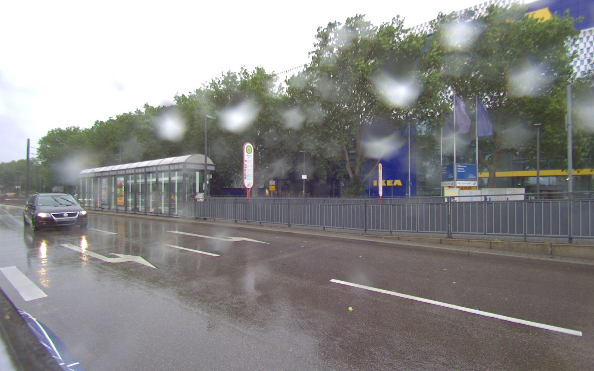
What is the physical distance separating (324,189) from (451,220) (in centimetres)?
6190

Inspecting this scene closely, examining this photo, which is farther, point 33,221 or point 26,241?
point 33,221

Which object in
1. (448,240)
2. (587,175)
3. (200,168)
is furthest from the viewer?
(587,175)

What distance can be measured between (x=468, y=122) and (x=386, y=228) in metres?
25.6

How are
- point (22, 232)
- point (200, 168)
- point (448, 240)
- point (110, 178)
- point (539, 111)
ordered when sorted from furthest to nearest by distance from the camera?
1. point (539, 111)
2. point (110, 178)
3. point (200, 168)
4. point (22, 232)
5. point (448, 240)

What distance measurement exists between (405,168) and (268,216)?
51443 mm

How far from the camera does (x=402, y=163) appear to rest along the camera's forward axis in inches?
2273

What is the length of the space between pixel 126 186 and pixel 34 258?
13065 millimetres

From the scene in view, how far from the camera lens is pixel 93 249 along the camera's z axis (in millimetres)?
7979

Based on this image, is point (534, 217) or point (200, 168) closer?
point (534, 217)

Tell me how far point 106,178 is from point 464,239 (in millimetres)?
25950

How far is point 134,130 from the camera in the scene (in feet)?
189

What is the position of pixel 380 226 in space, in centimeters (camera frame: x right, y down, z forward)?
(236, 110, 829)

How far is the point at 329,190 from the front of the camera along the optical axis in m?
68.5

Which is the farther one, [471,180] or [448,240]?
[471,180]

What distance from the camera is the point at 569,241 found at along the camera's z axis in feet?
19.4

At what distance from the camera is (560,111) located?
2475 cm

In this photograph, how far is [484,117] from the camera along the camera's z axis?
30.4m

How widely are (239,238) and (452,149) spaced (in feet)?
100

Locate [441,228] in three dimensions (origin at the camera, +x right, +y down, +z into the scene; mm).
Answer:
(3528, 1010, 7279)

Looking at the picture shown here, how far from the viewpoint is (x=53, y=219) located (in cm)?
1218

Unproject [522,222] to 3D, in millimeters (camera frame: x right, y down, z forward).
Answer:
(4719, 749, 6323)

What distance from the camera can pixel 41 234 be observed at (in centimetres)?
1154
